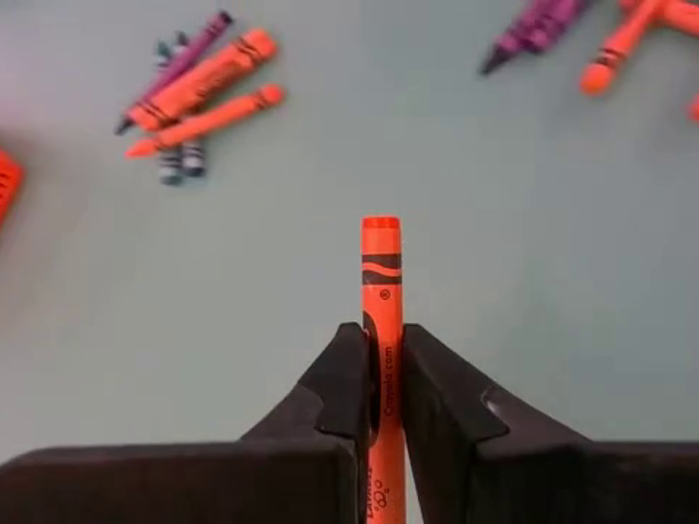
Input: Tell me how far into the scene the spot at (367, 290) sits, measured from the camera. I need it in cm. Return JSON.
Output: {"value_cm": 10.0}
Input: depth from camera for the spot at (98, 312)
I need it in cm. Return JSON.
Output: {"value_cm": 27.6}
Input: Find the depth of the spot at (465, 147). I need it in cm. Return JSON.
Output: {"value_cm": 21.2}
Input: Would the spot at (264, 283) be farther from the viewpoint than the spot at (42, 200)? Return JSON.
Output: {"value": false}
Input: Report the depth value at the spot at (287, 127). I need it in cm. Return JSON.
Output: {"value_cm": 24.8}
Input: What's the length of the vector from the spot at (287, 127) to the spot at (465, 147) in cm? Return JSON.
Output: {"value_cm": 9.4}
